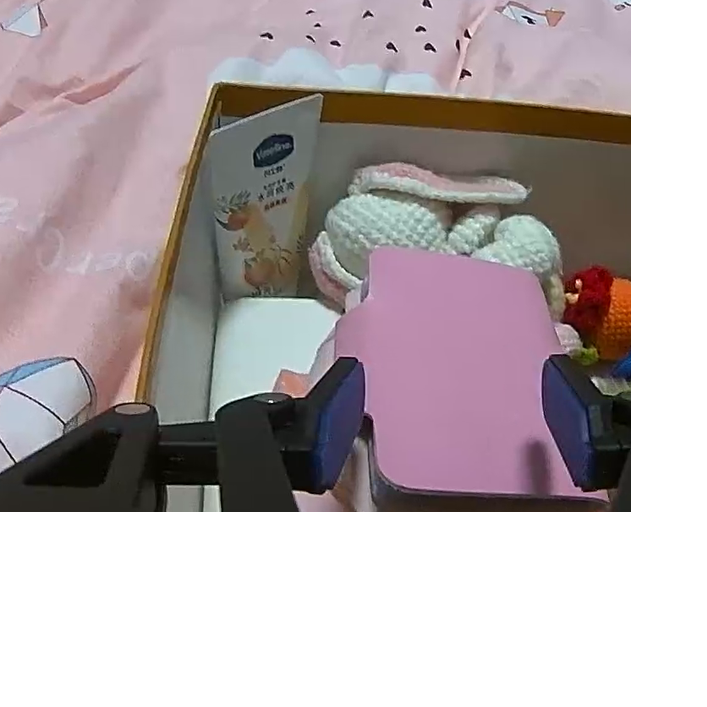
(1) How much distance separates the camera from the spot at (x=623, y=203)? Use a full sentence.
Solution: In camera coordinates, the spot at (x=623, y=203) has a depth of 30.0cm.
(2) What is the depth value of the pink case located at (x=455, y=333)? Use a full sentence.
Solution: Seen from the camera, the pink case located at (x=455, y=333) lies at a depth of 20.6cm.
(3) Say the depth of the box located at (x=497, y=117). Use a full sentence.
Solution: The distance from the camera to the box located at (x=497, y=117) is 27.2cm.
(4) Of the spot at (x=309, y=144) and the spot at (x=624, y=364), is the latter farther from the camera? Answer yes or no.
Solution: no
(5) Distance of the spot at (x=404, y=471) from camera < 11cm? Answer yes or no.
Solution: no
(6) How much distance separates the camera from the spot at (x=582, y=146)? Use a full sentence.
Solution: The spot at (x=582, y=146) sits 28.0cm from the camera.
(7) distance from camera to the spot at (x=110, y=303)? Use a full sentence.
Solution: The range from the camera to the spot at (x=110, y=303) is 29.3cm.
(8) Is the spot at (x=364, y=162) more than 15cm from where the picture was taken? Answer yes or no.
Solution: yes
